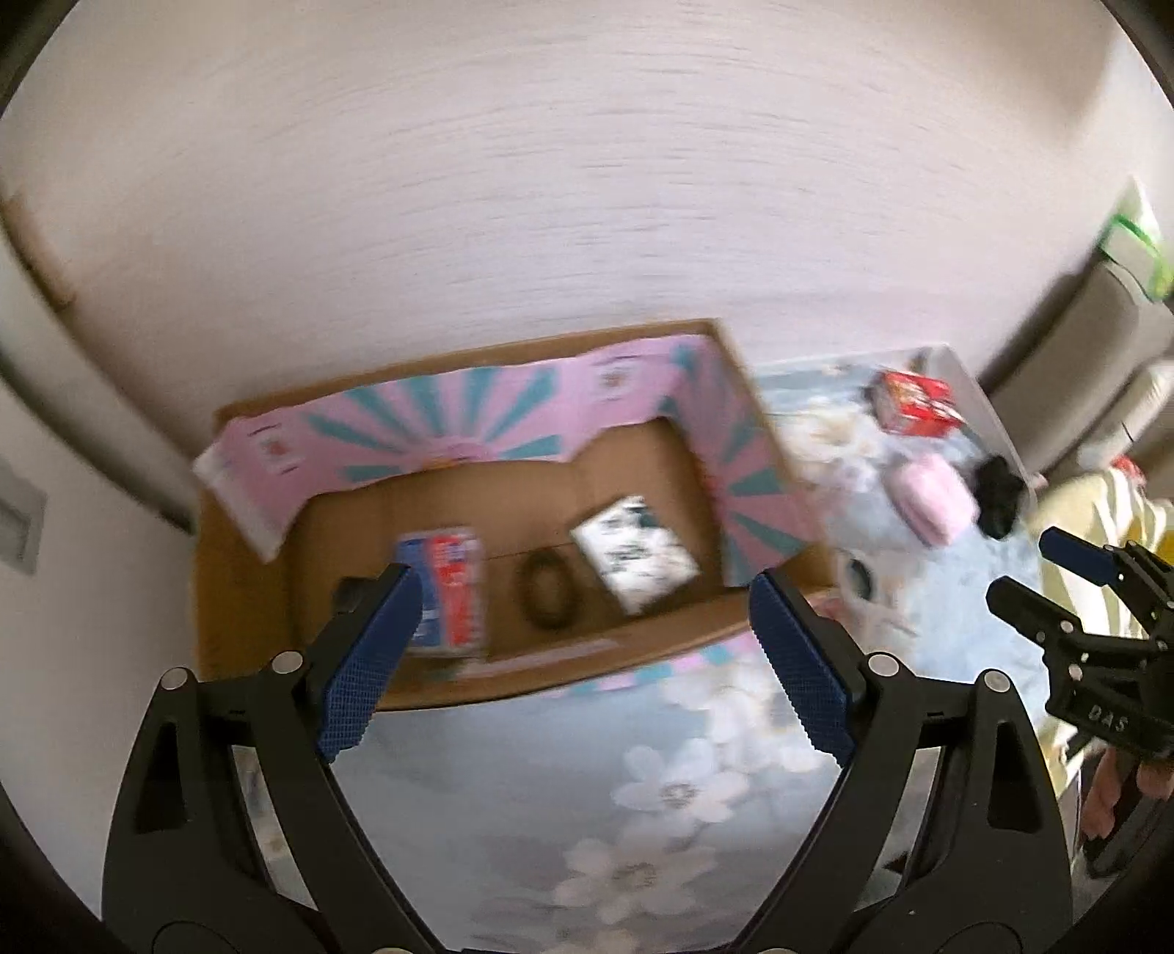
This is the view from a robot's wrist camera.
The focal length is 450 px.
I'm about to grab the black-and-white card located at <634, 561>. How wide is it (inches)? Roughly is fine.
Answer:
2 inches
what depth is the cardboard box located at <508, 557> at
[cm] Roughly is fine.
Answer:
29 centimeters
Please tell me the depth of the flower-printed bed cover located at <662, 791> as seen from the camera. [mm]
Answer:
226 millimeters
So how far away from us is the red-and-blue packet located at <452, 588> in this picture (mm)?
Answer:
265 millimeters
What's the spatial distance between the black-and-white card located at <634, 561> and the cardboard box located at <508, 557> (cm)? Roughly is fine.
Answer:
8 centimeters
